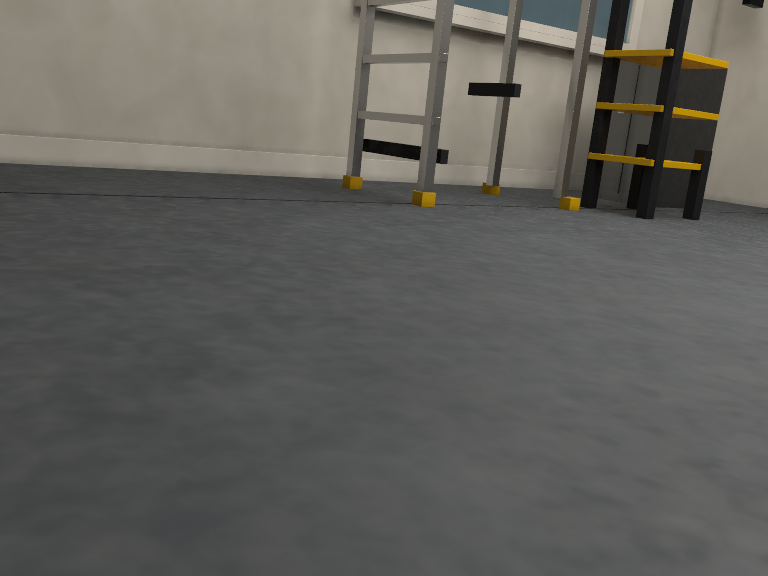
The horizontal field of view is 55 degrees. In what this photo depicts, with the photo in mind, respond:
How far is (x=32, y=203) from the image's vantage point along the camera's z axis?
210.1cm

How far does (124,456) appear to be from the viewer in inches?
26.77

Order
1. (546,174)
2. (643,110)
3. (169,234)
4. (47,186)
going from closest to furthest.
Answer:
(169,234) < (47,186) < (643,110) < (546,174)

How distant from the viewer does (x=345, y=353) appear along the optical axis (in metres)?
1.04

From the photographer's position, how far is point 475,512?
644mm

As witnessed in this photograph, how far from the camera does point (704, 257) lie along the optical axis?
240.7 cm

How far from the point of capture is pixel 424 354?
107.7 cm

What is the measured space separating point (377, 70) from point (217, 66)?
36.03 inches

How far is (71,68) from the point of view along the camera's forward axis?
124.35 inches

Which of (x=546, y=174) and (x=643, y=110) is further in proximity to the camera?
(x=546, y=174)

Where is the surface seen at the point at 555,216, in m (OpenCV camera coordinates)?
(0.751, -0.313, 3.222)

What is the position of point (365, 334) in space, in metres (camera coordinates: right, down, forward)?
(-0.029, 0.072, 1.147)

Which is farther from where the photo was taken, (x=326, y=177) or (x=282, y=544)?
(x=326, y=177)

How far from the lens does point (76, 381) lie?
84.4 cm

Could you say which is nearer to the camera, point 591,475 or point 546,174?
point 591,475

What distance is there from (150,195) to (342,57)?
5.598ft

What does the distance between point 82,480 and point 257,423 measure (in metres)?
0.20

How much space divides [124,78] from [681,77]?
2.99 meters

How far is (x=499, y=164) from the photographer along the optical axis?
3.96m

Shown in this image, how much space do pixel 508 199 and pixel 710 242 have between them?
120.2 cm

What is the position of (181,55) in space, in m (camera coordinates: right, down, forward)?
(-0.937, -1.076, 3.403)

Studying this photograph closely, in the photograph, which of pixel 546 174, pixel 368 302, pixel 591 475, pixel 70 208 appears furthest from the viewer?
pixel 546 174

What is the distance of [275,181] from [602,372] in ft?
8.70
